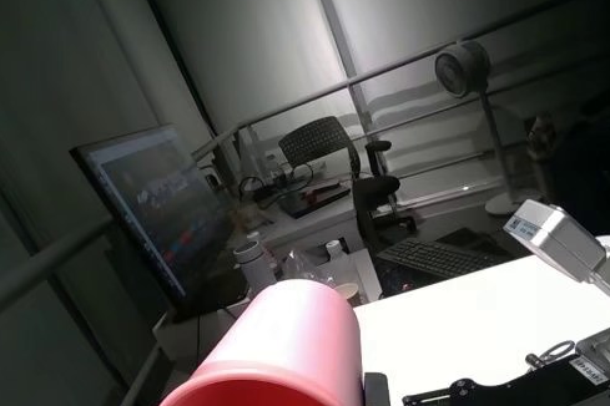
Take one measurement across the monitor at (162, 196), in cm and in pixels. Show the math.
Actual span ~ 46.5 cm
Endpoints: (123, 138), (233, 299)
Span in the image = sqrt((233 - 123)**2 + (299 - 138)**2) = 195 px
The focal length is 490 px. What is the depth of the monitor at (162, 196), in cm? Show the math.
Depth = focal length * actual span / span in the image = 490 * 46.5 / 195 = 116.8 cm
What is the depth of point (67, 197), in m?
1.447
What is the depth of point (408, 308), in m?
0.729
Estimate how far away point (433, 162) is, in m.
3.278
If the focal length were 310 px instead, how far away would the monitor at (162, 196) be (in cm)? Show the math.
Depth = focal length * actual span / span in the image = 310 * 46.5 / 195 = 73.9 cm
